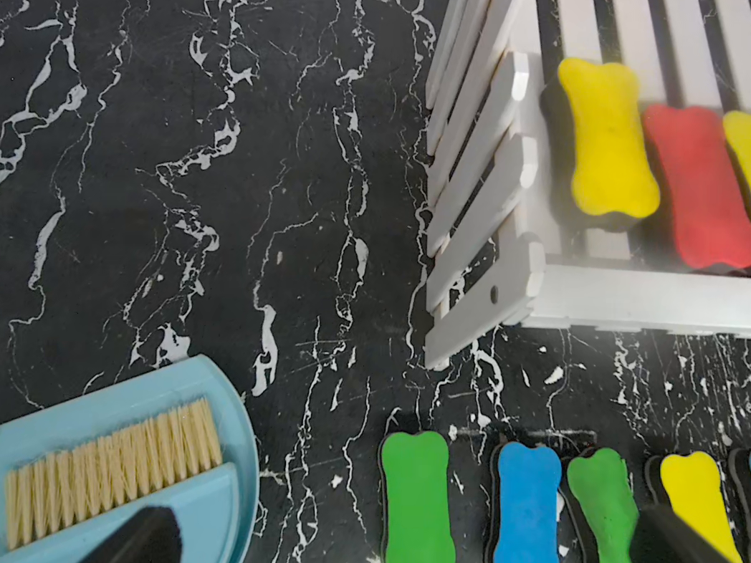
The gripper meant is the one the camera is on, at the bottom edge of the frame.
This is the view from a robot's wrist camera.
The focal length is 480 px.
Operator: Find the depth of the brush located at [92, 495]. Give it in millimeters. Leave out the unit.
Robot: 252
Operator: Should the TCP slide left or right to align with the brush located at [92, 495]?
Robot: left
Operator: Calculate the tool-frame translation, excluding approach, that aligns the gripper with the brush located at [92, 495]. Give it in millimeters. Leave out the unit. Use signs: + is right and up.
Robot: (-166, -128)
